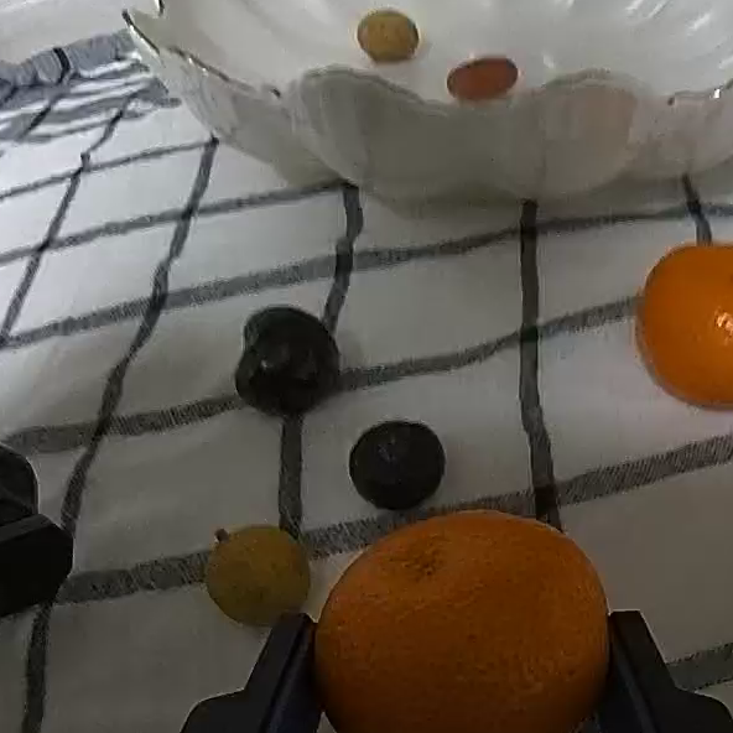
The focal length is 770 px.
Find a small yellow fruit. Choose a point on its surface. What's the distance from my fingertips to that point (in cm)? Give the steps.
Where the fingertips would meet: pixel (465, 635), depth ≈ 12.9 cm
Small yellow fruit: pixel (258, 570), depth ≈ 15.2 cm
Forward = object depth - fingertip depth = 15.2 - 12.9 = 2.3 cm
Right of the fingertips ≈ -4.2 cm
Down from the fingertips ≈ -0.7 cm
Total distance = √(forward² + right² + down²) = √(2.3² + (-4.2)² + (-0.7)²) = 4.8 cm
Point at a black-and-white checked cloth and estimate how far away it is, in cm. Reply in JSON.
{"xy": [30, 256], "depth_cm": 25.8}
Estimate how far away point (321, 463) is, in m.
0.189
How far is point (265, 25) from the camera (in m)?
0.321
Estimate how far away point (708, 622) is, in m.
0.157
